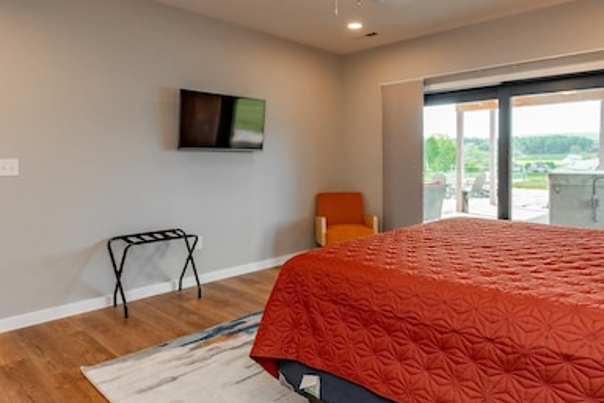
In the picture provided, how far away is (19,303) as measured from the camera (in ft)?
11.7

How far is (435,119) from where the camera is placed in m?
4.84

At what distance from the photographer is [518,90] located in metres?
3.91

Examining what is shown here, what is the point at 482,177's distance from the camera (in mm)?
4439

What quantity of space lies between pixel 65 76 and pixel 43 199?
1.01 m

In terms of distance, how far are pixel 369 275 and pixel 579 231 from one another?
175 centimetres

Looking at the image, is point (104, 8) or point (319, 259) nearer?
point (319, 259)

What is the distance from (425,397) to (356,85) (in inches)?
182

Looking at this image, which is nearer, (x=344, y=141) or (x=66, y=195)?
(x=66, y=195)

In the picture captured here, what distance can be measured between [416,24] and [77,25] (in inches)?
123

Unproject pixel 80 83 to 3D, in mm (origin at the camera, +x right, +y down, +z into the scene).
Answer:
(-1787, -993, 3682)

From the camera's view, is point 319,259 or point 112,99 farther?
point 112,99

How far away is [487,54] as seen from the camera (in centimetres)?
396

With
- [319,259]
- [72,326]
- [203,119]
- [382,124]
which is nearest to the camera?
[319,259]

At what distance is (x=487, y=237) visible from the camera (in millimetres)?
2419

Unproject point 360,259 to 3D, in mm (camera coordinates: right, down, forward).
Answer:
(293, 272, 1944)

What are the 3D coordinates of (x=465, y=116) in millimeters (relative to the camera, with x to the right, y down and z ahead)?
(1935, -1000, 4524)

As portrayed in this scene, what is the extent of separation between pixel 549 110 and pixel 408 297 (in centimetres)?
333

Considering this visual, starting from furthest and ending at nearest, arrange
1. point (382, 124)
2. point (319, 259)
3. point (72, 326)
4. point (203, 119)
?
point (382, 124) > point (203, 119) > point (72, 326) > point (319, 259)

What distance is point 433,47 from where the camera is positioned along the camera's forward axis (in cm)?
445

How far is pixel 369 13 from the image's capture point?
395cm

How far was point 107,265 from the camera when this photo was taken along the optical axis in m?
3.92

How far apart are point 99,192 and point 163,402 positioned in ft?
7.00
